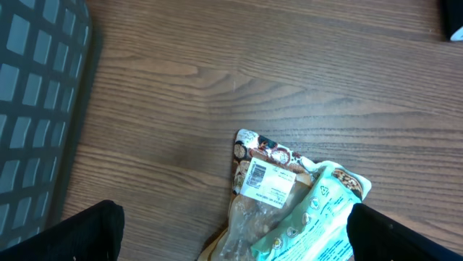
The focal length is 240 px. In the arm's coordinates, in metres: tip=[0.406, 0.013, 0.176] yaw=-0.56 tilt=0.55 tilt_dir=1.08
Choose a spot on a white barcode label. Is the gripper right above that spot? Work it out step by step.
White barcode label: at (269, 180)
Spot straight below the gripper: (237, 177)
Gap right in the picture ≈ 0.033 m
Gap up in the picture ≈ -0.003 m
Picture right, in the arm's axes = (cos(yaw), sin(yaw)) = (cos(-0.56), sin(-0.56)) = (0.847, -0.531)
Picture up, in the arm's axes = (-sin(yaw), cos(yaw)) = (0.531, 0.847)
Move = gap right * picture right + gap up * picture up = 0.033 * (0.847, -0.531) + (-0.003) * (0.531, 0.847) = (0.026, -0.020) m
New position = tip + move = (0.406, 0.013) + (0.026, -0.020) = (0.432, -0.007) m
Length of the move = sqrt(0.026^2 + (-0.020)^2) = 0.033 m
Lined up (within 0.02 m)? 0.033 >= 0.02, so no
